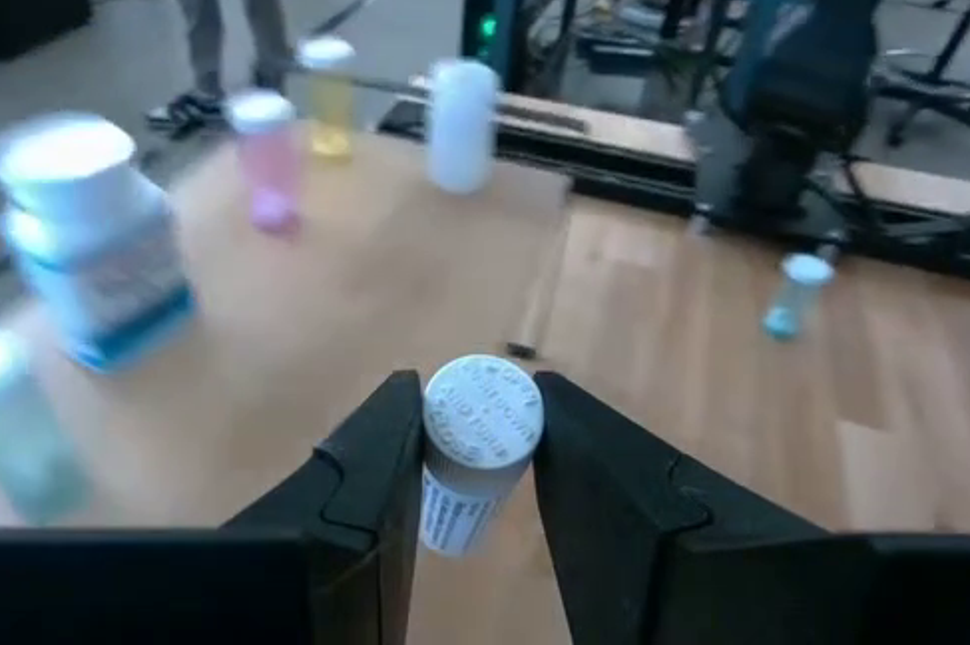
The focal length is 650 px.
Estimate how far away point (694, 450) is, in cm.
40.6
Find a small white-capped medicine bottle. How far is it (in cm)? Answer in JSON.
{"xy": [86, 215], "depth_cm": 21.0}
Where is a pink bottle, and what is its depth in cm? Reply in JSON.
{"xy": [261, 114], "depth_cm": 28.5}
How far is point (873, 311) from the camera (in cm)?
50.8
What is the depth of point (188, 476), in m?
0.216
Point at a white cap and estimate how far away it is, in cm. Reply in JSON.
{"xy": [485, 403], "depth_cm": 9.1}
